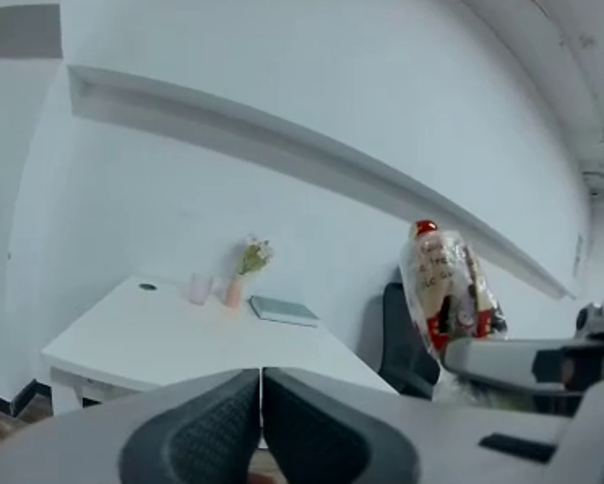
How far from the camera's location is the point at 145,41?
622 millimetres

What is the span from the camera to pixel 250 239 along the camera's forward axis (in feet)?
2.909

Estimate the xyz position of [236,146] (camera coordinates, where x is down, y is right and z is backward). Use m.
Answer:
(-0.394, -0.260, -0.939)

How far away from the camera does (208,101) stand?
0.794 m

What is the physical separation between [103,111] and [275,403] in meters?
1.172

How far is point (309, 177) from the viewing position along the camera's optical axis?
106.8 centimetres

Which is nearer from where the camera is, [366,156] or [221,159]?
[221,159]

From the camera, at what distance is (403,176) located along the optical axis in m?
1.103

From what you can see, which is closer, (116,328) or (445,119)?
(116,328)

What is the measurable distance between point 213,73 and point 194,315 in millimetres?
839

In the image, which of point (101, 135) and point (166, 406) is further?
point (101, 135)

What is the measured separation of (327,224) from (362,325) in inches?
22.37

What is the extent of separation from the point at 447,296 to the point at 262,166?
3.030 ft

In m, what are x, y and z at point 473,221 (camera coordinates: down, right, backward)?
(-0.123, 1.054, -1.400)

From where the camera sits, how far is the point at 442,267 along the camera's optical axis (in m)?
0.190

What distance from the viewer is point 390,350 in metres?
1.110

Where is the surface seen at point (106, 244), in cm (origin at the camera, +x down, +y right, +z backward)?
(0.9, -76.9, -77.9)

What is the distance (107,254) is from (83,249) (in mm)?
111

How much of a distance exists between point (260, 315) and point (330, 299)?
1.361ft

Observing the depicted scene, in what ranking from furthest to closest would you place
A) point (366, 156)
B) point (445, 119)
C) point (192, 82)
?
1. point (445, 119)
2. point (366, 156)
3. point (192, 82)

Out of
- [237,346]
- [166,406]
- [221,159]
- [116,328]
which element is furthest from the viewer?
[221,159]

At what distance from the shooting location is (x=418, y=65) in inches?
42.21

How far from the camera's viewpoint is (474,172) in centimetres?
128.4
